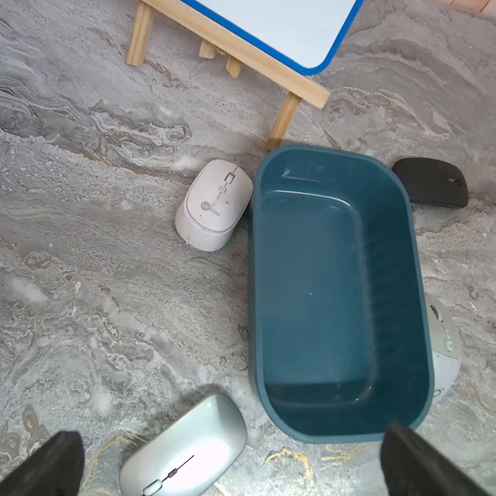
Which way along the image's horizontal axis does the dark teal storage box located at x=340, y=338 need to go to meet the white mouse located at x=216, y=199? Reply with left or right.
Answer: Left.
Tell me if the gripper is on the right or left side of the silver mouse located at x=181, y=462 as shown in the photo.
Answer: Right.
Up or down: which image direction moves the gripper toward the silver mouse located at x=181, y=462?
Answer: Down.
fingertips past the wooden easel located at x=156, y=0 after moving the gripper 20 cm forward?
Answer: Nope.
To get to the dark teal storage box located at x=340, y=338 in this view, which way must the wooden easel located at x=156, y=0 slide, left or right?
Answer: Right.
